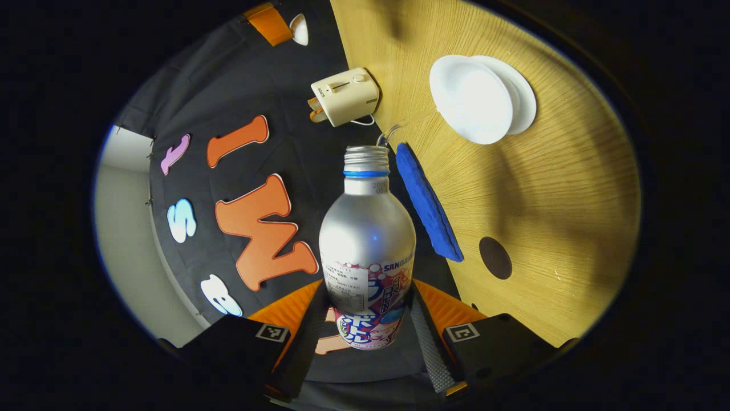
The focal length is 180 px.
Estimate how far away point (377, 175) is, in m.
0.10
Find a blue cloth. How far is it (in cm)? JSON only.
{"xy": [424, 198], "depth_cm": 46.6}
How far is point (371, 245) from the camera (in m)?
0.09
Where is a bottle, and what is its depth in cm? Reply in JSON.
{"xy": [366, 232], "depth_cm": 9.3}
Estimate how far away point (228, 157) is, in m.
0.56
